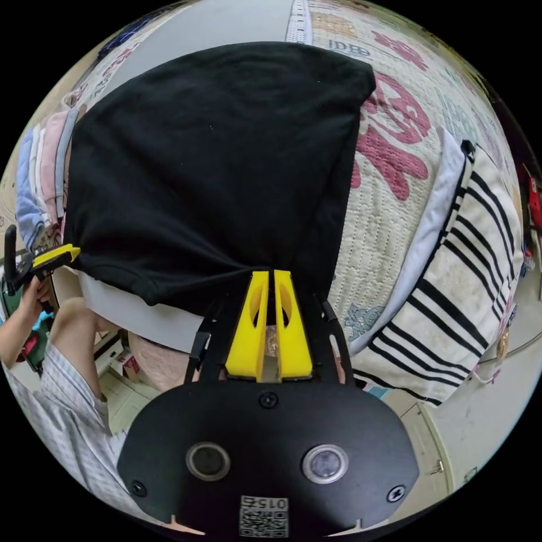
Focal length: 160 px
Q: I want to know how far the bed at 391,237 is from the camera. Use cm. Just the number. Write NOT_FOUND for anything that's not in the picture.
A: 21.1
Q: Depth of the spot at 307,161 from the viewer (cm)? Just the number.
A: 18.6
